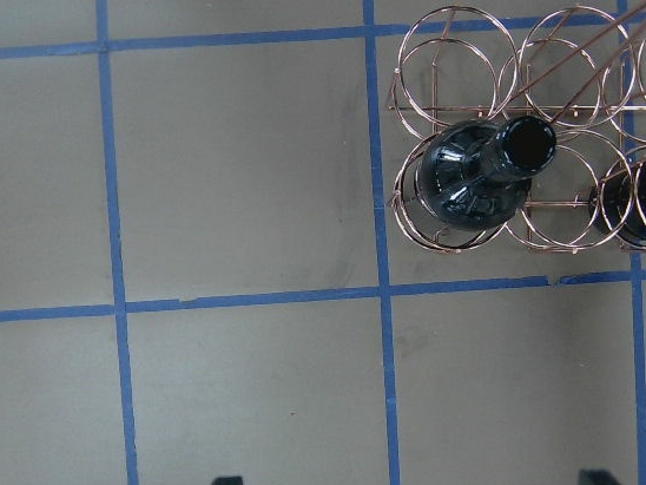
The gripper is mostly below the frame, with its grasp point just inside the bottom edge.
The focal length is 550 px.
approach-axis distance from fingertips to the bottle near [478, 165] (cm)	16.8
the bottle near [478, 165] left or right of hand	right
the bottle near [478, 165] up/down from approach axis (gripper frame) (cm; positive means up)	10.7
